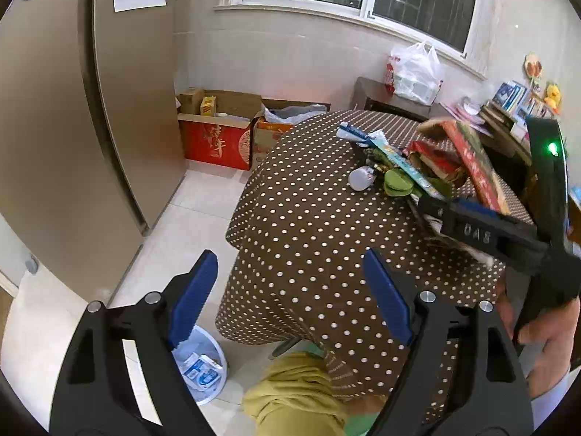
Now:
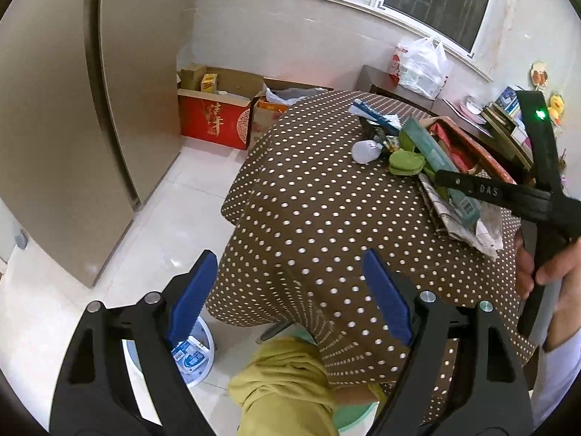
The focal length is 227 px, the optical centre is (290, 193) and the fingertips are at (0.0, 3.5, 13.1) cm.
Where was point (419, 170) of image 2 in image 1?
[410, 191]
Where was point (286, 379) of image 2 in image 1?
[298, 392]
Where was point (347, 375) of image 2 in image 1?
[345, 389]
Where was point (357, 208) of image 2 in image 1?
[351, 229]
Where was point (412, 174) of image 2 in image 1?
[404, 194]
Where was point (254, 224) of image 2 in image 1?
[254, 245]
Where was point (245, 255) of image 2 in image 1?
[249, 274]
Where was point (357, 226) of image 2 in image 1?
[351, 245]
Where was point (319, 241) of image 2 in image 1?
[316, 262]
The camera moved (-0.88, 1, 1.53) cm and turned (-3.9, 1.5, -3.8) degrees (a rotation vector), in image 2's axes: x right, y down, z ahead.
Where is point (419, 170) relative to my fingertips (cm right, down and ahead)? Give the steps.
Match in image 1: (410, 191)
Lens distortion: too large to triangulate
Depth ~ 22.7 cm
Right of the camera ~ 14.6 cm
Down from the camera ~ -2.5 cm
From the fingertips = (right, down, depth) - fingertips = (14.6, -2.5, 22.7) - (0.0, 3.5, 13.1) = (14.6, -6.0, 9.6) cm
Is that point where the fingertips would close? no
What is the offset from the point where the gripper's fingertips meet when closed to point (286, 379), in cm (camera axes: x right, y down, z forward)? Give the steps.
Match in image 1: (298, 392)
Lens distortion: too large to triangulate
Depth ~ 24.8 cm
Right of the camera ~ -0.6 cm
Down from the camera ~ 27.2 cm
From the fingertips = (right, down, depth) - fingertips = (-0.6, 27.2, 24.8) - (0.0, 3.5, 13.1) = (-0.6, 23.7, 11.7) cm
Is that point where the fingertips would close? no
